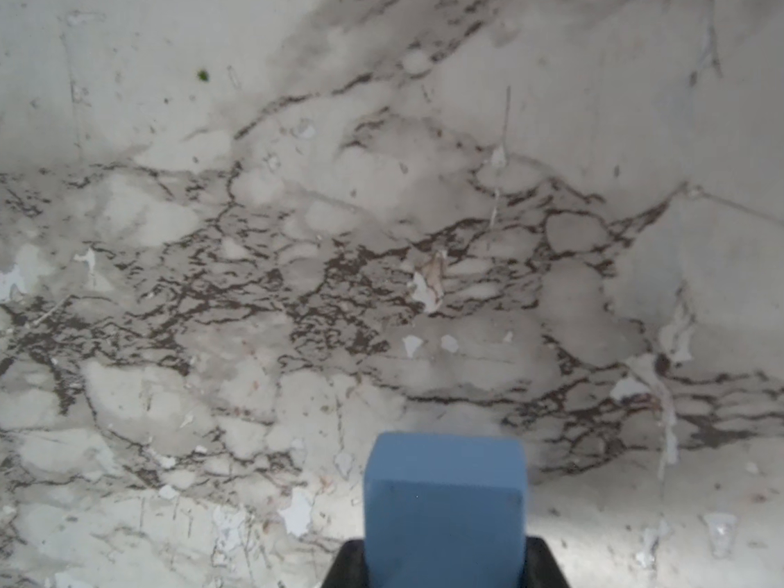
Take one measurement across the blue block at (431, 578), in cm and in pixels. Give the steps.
Physical size: about 2.8 cm
Endpoints: (369, 578), (520, 578)
Size in the image = 520 - 369 = 151 px
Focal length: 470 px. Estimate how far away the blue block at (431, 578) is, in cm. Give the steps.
Depth = focal length * physical size / size in the image = 470 * 2.8 / 151 = 8.7 cm
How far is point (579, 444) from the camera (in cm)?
10.5
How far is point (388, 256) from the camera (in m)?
0.11
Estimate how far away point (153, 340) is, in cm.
12.3
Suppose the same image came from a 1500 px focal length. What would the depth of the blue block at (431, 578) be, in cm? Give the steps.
Depth = focal length * physical size / size in the image = 1500 * 2.8 / 151 = 27.8 cm
